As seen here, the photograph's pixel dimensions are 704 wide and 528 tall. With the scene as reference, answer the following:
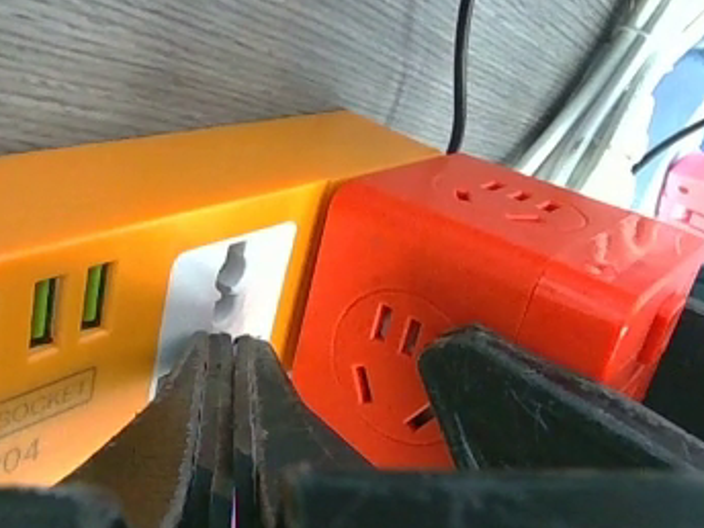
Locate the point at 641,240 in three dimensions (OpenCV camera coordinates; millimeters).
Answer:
(56, -5, 166)

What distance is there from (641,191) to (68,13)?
33.9cm

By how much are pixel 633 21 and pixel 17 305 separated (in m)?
0.30

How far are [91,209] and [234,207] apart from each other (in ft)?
0.09

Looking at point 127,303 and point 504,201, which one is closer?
point 127,303

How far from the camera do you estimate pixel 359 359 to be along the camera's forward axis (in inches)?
6.53

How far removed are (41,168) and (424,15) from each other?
130mm

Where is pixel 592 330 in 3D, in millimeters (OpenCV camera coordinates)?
(39, 11, 137)

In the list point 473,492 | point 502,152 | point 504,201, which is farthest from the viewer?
point 502,152

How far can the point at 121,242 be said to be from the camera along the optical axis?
119mm

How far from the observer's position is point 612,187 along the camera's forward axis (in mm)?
331

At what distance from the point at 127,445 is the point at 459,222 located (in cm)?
8.4

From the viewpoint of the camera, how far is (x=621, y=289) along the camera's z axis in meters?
0.14

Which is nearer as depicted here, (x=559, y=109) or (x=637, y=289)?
(x=637, y=289)

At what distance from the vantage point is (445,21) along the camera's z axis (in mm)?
236

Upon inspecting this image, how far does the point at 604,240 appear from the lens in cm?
16.0

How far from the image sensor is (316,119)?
7.74 inches

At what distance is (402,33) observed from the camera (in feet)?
0.72

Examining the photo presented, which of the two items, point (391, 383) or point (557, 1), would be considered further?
point (557, 1)

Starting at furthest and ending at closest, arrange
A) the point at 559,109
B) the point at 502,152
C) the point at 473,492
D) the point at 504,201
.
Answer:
the point at 559,109 > the point at 502,152 > the point at 504,201 > the point at 473,492

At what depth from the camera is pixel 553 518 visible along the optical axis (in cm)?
3.4

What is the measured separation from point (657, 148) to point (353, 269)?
284 millimetres

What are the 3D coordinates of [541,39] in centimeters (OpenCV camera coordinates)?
(6.8, -8.1, 30.0)
